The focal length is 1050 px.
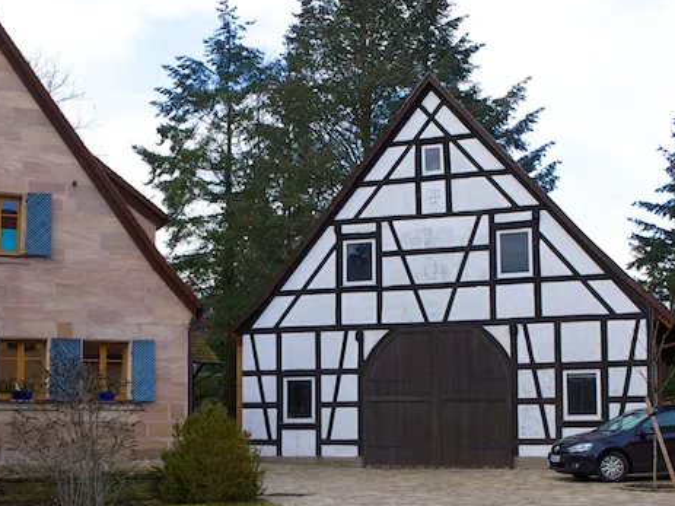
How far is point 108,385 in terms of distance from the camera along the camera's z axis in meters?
16.6

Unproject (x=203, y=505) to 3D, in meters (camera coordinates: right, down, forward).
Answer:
(-1.94, 3.65, 14.87)

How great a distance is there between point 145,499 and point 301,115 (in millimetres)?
21967

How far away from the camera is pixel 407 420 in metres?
23.6

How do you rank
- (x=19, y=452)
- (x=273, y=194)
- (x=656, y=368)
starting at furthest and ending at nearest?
(x=273, y=194) > (x=656, y=368) > (x=19, y=452)

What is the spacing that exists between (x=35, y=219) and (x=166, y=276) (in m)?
2.37

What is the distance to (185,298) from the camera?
1816cm

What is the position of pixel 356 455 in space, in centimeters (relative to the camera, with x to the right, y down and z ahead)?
(44, 470, 2400)

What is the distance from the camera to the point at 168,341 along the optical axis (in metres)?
18.0

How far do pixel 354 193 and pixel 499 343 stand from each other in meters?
4.89

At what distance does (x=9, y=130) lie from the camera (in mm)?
17467

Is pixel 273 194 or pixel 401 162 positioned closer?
pixel 401 162

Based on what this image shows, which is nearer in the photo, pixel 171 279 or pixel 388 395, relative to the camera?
pixel 171 279

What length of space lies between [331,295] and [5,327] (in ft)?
30.6

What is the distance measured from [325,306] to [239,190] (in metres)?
12.3

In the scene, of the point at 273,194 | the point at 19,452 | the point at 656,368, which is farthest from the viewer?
the point at 273,194

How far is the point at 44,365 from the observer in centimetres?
1718

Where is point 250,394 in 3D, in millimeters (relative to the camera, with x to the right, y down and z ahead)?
(-2147, 3470, 25421)

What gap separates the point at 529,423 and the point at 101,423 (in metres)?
13.0

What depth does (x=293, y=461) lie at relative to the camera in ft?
80.4

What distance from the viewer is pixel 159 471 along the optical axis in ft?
51.1

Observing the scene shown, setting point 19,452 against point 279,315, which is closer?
point 19,452

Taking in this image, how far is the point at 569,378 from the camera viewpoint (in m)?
22.6
